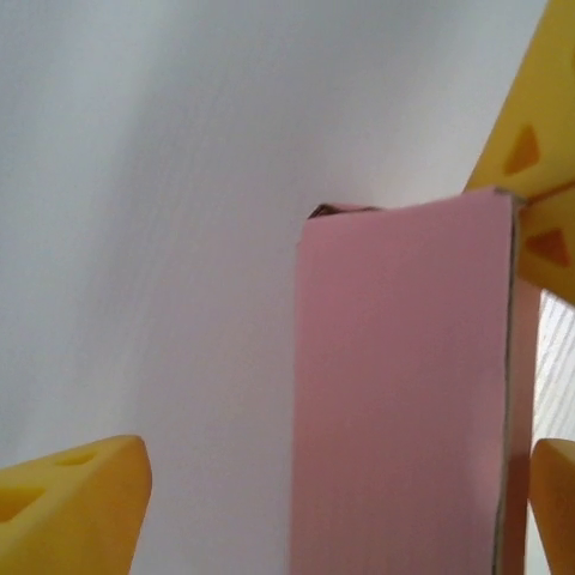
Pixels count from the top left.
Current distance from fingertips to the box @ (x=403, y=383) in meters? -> My estimate: 0.028 m.
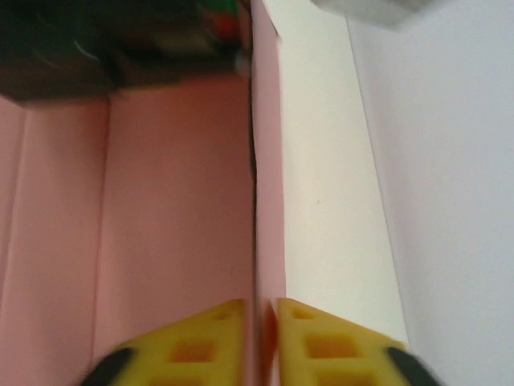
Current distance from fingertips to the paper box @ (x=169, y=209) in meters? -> My estimate: 0.100 m.
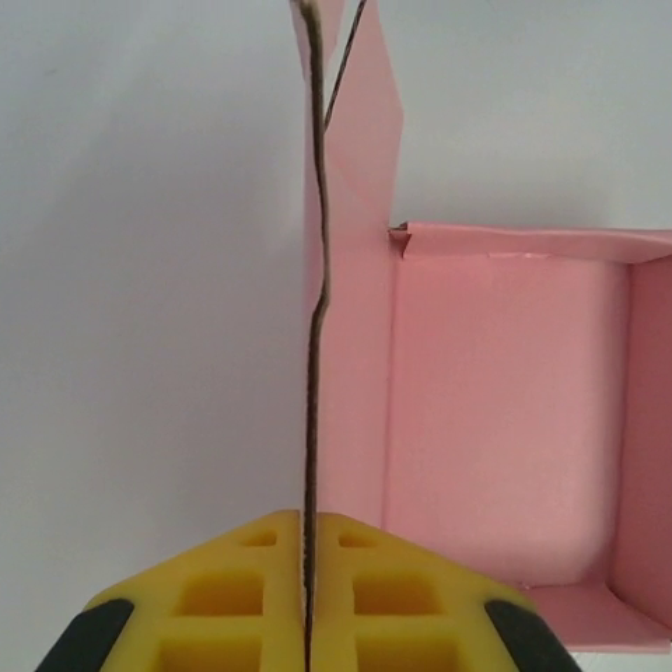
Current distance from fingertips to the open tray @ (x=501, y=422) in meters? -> My estimate: 0.163 m.
